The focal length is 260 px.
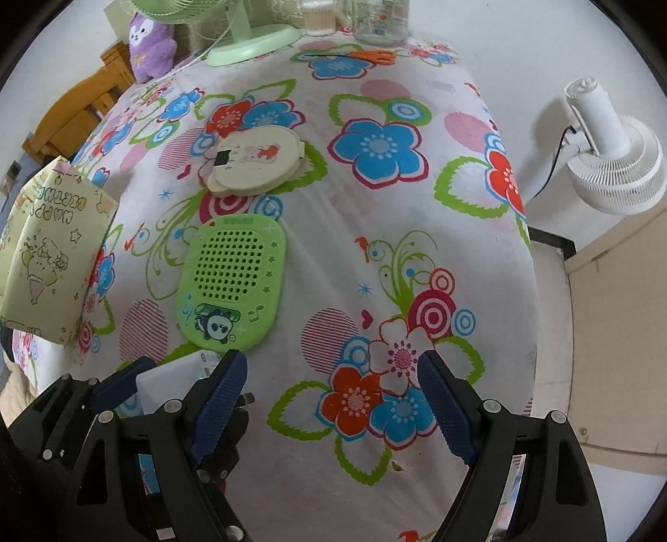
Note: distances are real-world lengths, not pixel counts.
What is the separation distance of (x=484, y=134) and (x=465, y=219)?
117mm

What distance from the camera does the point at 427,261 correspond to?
15.0cm

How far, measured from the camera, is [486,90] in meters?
0.370

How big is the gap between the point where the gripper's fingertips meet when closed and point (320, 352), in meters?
0.012

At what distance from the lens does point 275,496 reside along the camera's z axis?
0.114 meters

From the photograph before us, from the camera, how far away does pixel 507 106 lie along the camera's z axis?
15.23 inches

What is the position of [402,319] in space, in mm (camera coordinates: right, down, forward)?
(41, 20, 141)

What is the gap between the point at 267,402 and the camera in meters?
0.133

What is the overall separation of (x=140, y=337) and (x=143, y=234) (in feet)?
0.291

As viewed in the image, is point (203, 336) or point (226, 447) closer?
point (226, 447)

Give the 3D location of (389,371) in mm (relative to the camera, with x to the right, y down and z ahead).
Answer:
(32, 47, 133)

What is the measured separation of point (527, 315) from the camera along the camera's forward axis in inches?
5.30

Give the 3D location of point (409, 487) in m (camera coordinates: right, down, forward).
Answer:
(0.046, 0.118, 0.111)

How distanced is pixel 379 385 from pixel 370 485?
63 mm

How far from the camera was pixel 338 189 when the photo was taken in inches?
6.70

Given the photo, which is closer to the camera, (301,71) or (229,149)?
(229,149)

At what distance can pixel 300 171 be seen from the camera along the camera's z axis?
7.01 inches

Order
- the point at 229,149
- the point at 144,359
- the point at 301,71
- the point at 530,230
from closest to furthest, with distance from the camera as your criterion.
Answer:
the point at 144,359
the point at 229,149
the point at 301,71
the point at 530,230

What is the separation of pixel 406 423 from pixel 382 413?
16 mm

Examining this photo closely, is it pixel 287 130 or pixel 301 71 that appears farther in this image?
pixel 301 71

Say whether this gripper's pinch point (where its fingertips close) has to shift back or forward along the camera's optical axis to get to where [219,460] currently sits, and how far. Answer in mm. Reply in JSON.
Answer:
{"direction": "back", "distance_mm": 45}

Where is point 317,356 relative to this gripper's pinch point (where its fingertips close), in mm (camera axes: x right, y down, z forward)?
(-9, 3, 10)

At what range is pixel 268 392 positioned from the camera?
0.134 m

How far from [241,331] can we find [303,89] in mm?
251

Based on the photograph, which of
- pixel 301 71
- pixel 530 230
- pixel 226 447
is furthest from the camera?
pixel 530 230

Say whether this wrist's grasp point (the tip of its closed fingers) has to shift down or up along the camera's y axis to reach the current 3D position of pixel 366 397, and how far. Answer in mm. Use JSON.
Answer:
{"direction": "down", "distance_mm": 25}

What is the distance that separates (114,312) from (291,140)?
203mm
